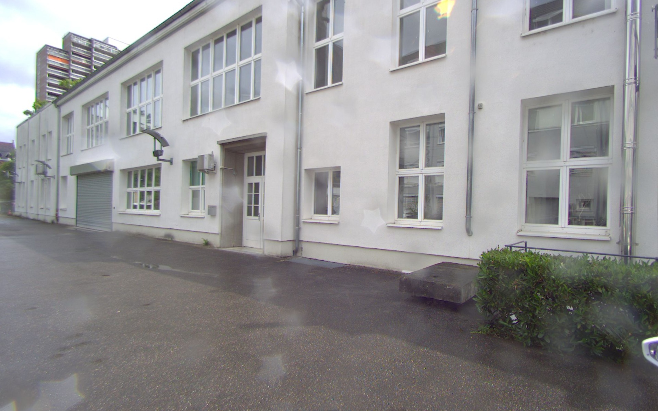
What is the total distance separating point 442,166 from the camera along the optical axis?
23.7 feet

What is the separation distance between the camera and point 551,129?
7.02 m

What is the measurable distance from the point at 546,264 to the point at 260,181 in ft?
30.5

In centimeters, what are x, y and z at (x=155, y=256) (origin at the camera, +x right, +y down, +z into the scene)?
(-495, 129, 946)

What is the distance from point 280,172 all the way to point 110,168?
1319 centimetres

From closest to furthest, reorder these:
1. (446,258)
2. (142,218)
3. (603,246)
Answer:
(603,246)
(446,258)
(142,218)

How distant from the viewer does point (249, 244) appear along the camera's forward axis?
38.9ft

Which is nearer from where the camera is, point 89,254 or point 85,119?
point 89,254

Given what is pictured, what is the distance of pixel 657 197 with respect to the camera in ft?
16.9

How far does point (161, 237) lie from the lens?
1361cm

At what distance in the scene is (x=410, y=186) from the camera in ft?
30.3

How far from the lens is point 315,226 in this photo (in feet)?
31.4

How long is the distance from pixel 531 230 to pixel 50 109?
32993 mm

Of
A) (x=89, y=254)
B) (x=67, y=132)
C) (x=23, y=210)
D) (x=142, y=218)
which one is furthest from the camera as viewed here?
(x=23, y=210)

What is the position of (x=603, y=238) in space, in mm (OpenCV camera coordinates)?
(4480, 488, 5560)

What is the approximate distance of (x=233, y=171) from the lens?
11.8 m

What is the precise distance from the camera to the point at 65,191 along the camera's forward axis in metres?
24.8

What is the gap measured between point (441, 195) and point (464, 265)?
61.9 inches

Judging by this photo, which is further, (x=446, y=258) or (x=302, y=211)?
(x=302, y=211)

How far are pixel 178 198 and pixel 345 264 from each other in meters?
8.09

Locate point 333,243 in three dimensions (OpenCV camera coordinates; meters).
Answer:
(0.06, 0.92, 9.17)

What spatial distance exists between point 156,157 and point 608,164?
45.9 feet
